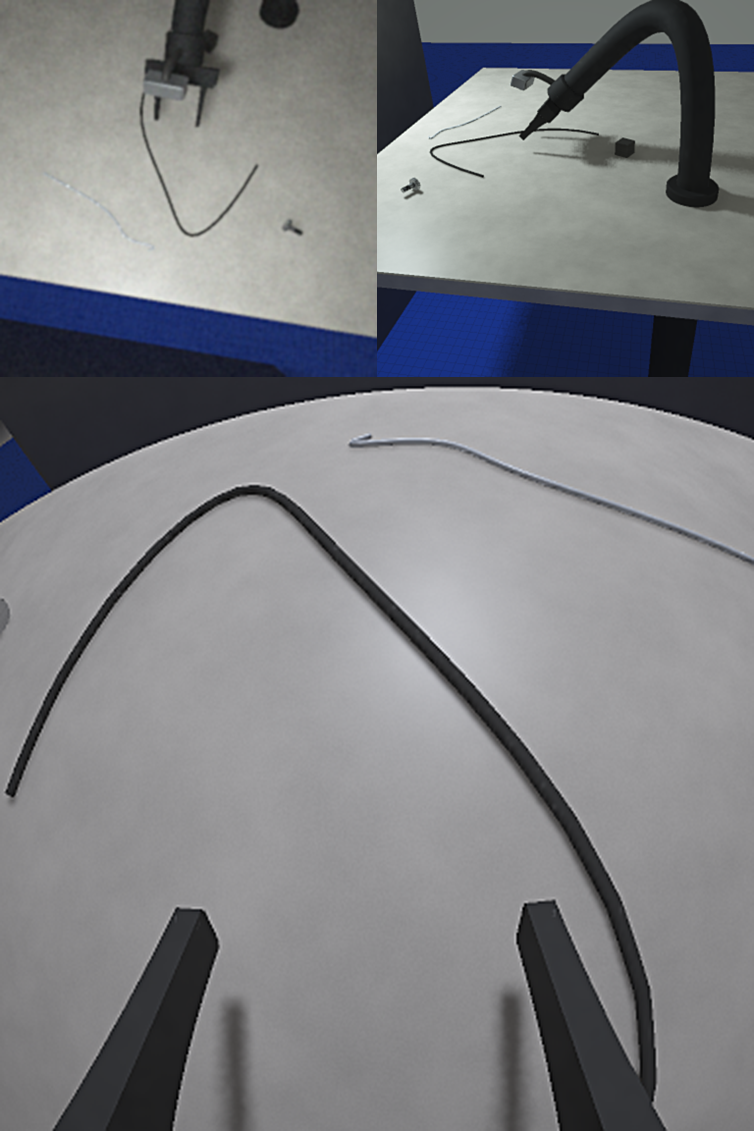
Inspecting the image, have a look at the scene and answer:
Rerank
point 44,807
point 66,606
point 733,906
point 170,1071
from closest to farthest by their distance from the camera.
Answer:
point 170,1071 < point 733,906 < point 44,807 < point 66,606

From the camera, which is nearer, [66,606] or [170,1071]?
[170,1071]

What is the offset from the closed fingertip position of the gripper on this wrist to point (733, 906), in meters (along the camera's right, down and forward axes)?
(0.126, 0.013, 0.012)

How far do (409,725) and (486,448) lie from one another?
0.171 meters

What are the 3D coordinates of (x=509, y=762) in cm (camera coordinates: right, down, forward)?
(4.2, 0.3, 12.9)

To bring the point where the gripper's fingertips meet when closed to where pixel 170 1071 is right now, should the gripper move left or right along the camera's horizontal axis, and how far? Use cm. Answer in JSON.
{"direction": "left", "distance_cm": 3.7}

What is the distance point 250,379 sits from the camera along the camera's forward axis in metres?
0.346

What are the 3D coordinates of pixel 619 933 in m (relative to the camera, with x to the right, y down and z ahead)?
(0.071, 0.054, 0.104)

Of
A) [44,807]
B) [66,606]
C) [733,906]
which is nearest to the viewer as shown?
[733,906]

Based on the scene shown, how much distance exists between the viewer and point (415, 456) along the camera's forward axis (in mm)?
186

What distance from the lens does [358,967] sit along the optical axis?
0.376 ft

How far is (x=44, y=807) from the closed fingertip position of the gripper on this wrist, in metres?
0.150

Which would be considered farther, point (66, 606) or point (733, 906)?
point (66, 606)

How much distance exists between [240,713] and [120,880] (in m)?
0.076

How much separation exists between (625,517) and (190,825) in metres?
0.233

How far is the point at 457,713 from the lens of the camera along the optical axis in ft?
0.448

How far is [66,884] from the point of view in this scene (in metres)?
0.132

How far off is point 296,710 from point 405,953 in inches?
3.40

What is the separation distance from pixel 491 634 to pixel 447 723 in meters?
0.039

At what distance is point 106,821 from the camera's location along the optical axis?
0.138m

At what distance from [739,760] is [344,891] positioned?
151mm

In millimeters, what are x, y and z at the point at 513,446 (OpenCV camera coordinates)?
(73, -171, 185)

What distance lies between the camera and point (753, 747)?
0.120 m

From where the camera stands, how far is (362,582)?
6.01 inches

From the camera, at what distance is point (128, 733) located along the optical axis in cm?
14.9
